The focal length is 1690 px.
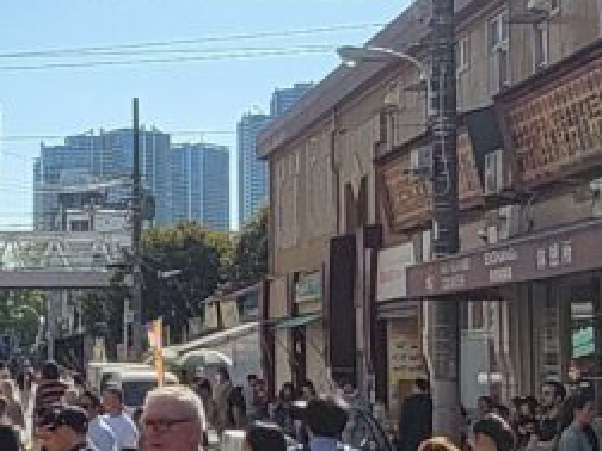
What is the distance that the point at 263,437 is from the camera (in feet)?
26.6

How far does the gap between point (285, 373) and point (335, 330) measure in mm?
7075

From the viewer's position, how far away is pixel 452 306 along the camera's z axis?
2369 cm

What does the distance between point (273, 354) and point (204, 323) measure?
20221mm

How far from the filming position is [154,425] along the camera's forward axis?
20.3ft

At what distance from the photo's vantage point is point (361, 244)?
119ft

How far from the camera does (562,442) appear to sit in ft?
54.3

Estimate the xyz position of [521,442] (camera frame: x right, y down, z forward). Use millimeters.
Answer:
(2449, 2485, 20480)

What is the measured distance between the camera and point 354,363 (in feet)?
121

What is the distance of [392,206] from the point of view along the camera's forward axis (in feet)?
107

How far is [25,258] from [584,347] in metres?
54.2

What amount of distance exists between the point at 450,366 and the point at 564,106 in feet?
12.2

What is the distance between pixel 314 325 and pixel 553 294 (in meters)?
16.0

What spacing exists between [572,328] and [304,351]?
1783 cm

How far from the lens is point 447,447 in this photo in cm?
953

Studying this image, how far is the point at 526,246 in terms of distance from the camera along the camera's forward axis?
70.3 feet

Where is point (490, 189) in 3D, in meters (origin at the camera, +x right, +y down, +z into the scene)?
(2.82, -0.56, 27.13)

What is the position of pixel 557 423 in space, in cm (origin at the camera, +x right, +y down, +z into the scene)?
(281, 223, 2026)
